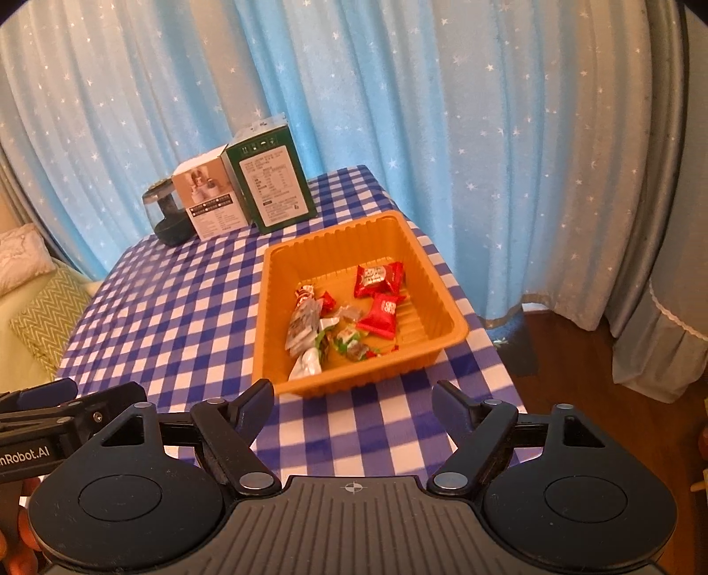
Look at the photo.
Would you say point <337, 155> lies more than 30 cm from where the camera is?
Yes
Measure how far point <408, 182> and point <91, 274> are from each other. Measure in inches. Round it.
60 in
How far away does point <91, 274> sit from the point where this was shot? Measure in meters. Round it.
1.28 m
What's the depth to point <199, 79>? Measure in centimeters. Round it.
74 cm
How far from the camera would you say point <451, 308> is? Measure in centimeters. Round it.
32 cm
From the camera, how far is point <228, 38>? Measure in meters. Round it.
0.57 m
